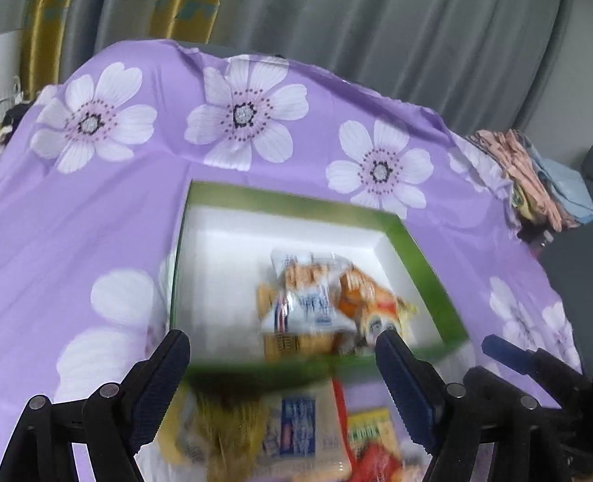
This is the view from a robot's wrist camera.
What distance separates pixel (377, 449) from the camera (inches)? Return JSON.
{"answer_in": 6.5}

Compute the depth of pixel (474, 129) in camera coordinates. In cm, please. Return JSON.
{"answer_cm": 107.3}

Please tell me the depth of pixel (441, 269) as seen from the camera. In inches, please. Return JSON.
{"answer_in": 17.3}

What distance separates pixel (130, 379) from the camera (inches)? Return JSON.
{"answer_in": 2.7}

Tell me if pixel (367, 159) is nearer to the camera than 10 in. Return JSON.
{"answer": false}

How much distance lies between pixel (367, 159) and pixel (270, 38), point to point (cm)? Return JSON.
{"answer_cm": 57.3}

